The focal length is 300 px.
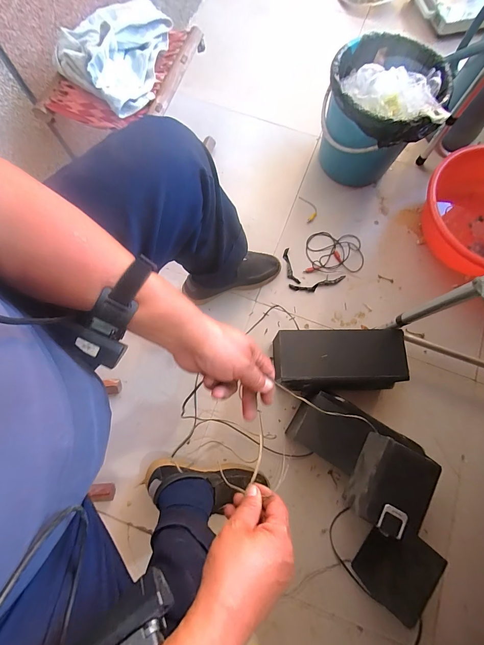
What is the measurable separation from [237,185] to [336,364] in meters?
0.606

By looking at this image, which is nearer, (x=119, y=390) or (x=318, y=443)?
(x=318, y=443)

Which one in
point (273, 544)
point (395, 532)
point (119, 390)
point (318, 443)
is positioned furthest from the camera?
point (119, 390)

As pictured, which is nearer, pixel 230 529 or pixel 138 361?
pixel 230 529

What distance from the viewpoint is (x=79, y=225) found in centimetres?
26.8

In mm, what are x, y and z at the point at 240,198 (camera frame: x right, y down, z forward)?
(-5, -376, 892)

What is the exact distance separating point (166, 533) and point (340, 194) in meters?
0.907

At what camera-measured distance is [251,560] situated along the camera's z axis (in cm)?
25.8

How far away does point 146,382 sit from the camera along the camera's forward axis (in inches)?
29.88

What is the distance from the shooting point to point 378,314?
777 mm

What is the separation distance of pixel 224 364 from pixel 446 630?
0.827 meters

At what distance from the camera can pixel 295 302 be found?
794mm

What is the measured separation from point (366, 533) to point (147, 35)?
1155 mm

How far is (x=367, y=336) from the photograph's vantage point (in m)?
0.650

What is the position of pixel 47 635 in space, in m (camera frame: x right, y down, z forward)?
(-0.164, 0.264, 0.249)

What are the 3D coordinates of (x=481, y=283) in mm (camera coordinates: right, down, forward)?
(333, -54, 412)

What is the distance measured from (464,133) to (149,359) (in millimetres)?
1085

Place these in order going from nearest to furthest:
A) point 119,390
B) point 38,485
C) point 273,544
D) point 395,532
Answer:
point 38,485, point 273,544, point 395,532, point 119,390

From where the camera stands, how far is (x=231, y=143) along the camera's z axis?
2.986ft

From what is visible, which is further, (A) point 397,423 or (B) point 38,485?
(A) point 397,423

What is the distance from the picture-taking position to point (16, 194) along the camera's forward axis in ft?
0.775

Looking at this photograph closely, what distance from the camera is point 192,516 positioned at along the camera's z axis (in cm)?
51.3

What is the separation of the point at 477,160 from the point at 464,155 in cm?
3.5
